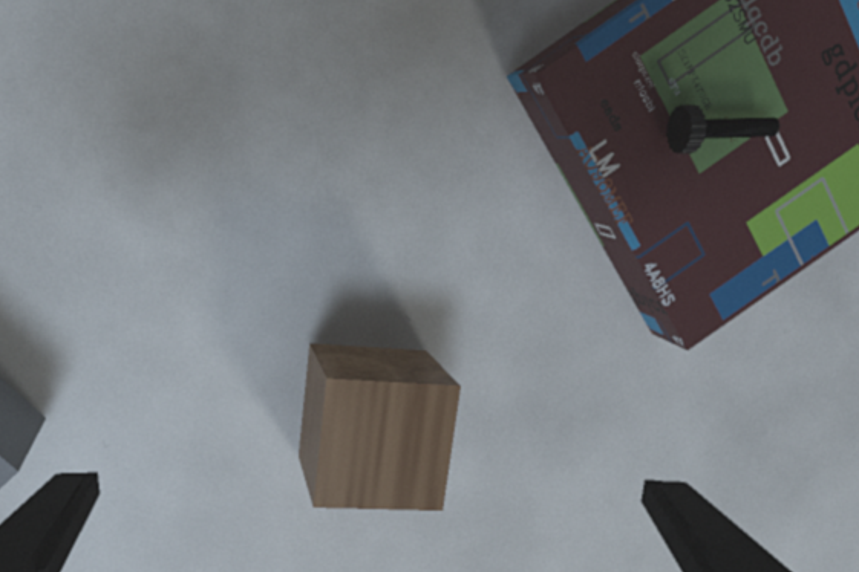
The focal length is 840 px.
Is the target, the box at (728, 190), left or right of where the fingers are?
=> right
Is the target, the bolt, left or right of where the fingers are?
=> right
Is the target, the spot at pixel (207, 153), left or right of where the fingers are?
=> left
Give the depth of the bolt relative to the camera. (in cm)
=> around 20.8cm
Along the gripper's forward direction, how far do the fingertips have left to the box at (728, 190) (cm)?
=> around 9.8cm
how far from the block at (377, 429) are the gripper tips right now
(in cm)
=> around 6.5cm
